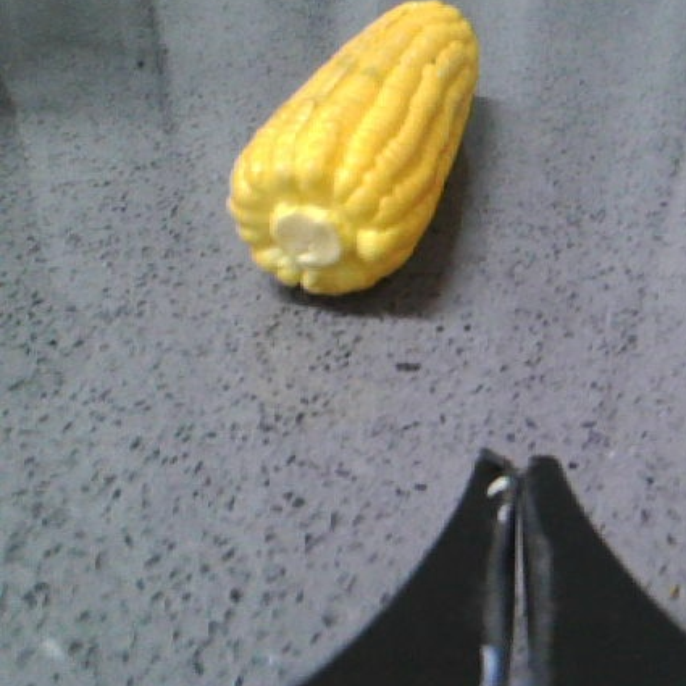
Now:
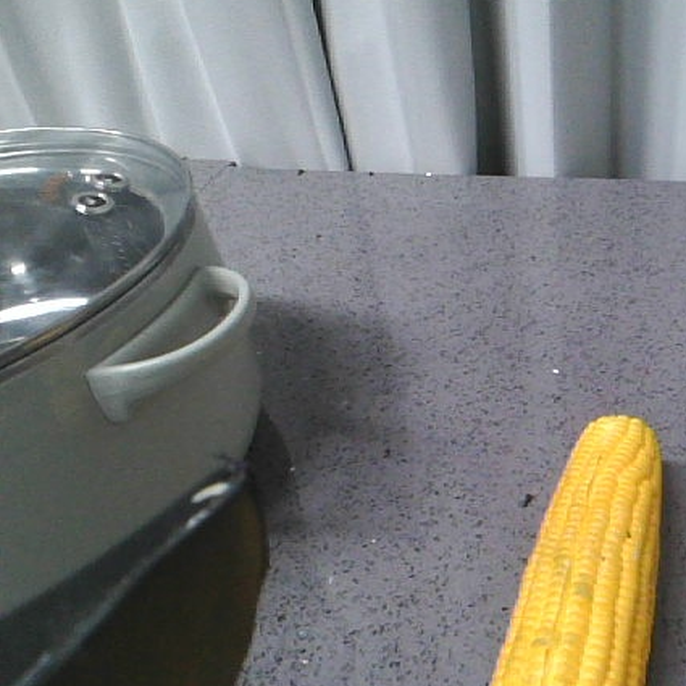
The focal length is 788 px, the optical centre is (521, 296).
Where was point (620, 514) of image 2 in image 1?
[425, 45]
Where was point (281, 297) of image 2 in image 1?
out of view
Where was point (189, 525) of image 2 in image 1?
on the gripper
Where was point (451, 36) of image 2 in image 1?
out of view
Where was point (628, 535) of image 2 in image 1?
[433, 61]
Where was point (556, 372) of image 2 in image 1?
hidden
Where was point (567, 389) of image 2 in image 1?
hidden
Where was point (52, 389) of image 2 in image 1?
out of view
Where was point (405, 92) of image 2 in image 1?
out of view
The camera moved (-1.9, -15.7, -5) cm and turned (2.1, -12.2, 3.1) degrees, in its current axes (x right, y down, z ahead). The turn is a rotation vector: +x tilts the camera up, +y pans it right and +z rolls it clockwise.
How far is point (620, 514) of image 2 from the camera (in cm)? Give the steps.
In image 1: (425, 45)
Lens distortion: small
With the camera's turn undone = (425, 45) rotated by (-2.1, 12.2, -3.1) degrees = (581, 79)
Disparity in y = 79 - 514 = -435 px
Pixels from centre = 79 - 296 = -217 px
Depth = (focal length * move down - pixels from centre * move ahead) / disparity = (788 * (-15.7) - (-217) * (-5)) / (-435) = (-12371.6 - 1085) / (-435) = -13456.6 / (-435) = 30.9 cm
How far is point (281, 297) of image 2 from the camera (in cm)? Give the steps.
In image 1: out of view, so can't triangulate
Depth ~ 53.2 cm
